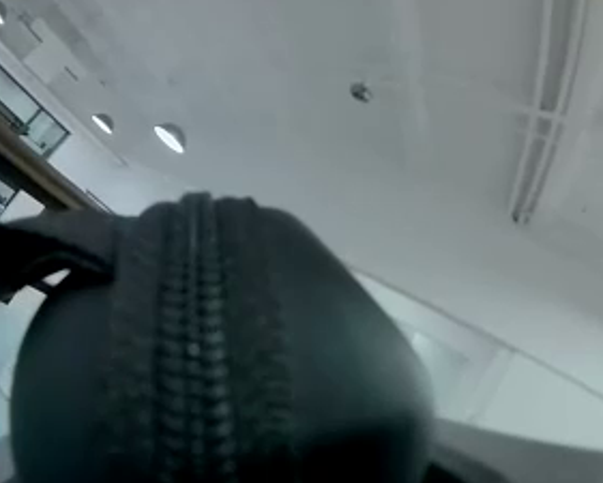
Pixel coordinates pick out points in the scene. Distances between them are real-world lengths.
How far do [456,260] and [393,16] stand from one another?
2449 mm

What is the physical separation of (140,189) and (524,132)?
19.148 feet

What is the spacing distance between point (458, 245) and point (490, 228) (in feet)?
1.380

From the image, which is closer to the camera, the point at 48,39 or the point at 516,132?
the point at 516,132

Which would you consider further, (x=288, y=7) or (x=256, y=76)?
(x=256, y=76)

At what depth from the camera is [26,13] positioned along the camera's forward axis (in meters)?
3.599

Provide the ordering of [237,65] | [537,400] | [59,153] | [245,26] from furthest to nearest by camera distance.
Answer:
1. [59,153]
2. [237,65]
3. [245,26]
4. [537,400]

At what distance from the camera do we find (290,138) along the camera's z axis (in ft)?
14.968

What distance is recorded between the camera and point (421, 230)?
3.654 m

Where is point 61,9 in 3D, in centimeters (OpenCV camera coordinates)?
(-351.6, -362.0, 347.4)

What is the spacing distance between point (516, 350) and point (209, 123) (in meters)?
5.060

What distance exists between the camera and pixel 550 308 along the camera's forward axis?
2852 millimetres

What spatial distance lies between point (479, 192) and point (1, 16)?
287.92 inches

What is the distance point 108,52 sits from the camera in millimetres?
4221

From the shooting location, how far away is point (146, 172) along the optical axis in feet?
18.793

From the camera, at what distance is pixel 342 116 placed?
3810mm

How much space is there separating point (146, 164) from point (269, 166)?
2.768 meters

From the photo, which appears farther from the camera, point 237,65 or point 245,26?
point 237,65

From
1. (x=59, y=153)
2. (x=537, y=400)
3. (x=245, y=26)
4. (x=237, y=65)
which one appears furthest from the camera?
(x=59, y=153)

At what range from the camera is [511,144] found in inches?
111.54

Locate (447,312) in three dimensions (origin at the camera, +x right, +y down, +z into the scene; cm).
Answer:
(148.9, 70.7, 317.4)

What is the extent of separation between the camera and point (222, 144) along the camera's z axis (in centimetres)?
516.9

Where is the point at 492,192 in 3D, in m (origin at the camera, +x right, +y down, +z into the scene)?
(2.185, -0.559, 3.495)
